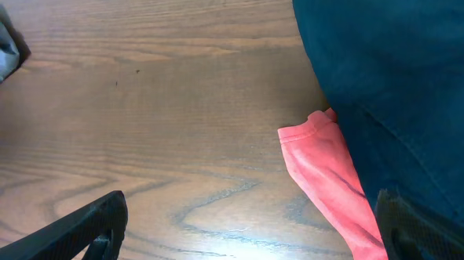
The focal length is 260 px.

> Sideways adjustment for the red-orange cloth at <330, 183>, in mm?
86 mm to the right
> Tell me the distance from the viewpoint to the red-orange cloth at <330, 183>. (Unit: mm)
Roughly 271 mm
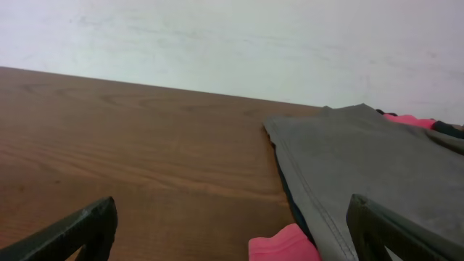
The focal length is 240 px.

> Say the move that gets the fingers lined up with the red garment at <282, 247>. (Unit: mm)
55 mm to the right; 140 mm down
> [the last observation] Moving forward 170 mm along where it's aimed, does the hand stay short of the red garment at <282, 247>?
No
